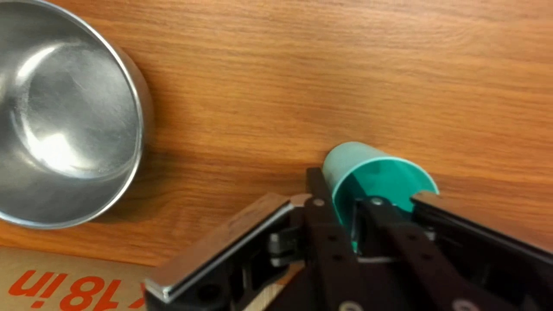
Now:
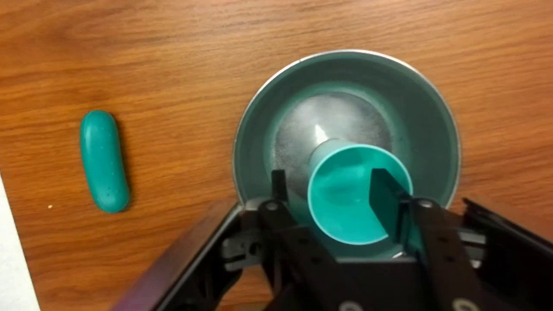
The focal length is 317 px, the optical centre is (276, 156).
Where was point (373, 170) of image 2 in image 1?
moved
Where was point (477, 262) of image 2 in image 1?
on the gripper
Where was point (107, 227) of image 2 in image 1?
out of view
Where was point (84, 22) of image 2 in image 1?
out of view
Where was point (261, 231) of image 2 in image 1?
on the gripper
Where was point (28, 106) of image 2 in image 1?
out of view
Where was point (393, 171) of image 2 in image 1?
moved
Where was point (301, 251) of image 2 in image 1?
on the gripper
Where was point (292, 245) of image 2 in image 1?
on the gripper
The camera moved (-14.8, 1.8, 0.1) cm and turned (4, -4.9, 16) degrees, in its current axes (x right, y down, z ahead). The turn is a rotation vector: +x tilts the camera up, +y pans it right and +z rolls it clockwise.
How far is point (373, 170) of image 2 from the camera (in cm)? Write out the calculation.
Same point in image 1: it moved, so can't triangulate
Depth ≈ 17.1 cm
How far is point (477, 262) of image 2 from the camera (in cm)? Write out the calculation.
Same point in image 1: it moves with the camera, so can't triangulate
Depth ≈ 11.7 cm
